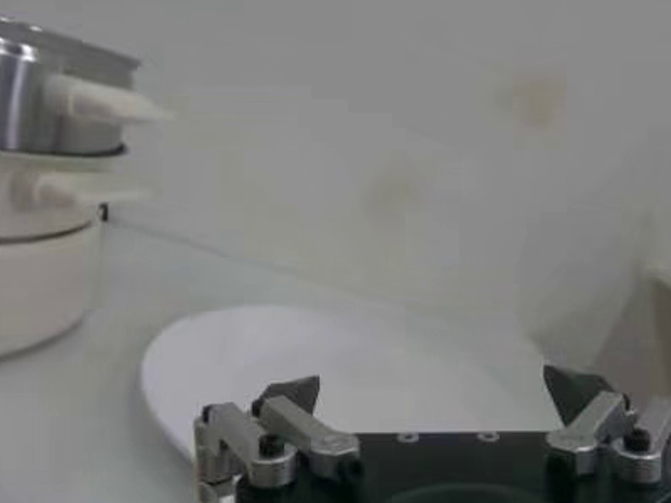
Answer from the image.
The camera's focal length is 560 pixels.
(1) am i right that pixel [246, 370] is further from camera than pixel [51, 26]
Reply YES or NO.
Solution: NO
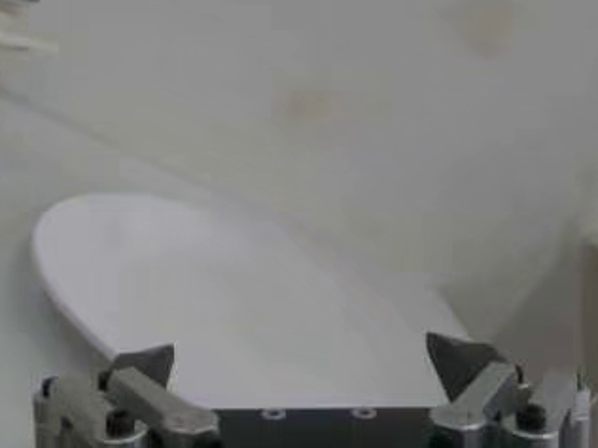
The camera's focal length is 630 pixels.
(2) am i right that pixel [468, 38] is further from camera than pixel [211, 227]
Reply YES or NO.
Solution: YES
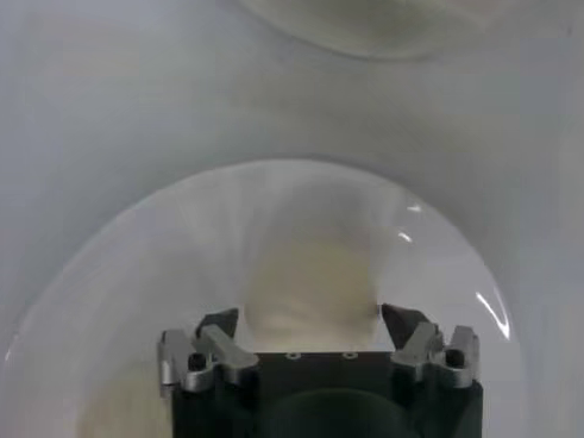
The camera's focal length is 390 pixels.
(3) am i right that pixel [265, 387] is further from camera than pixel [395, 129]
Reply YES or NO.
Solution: NO
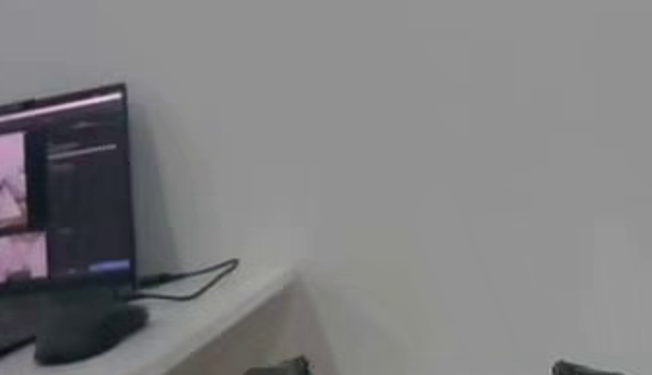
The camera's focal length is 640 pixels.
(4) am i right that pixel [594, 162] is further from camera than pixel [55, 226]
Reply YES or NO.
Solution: NO
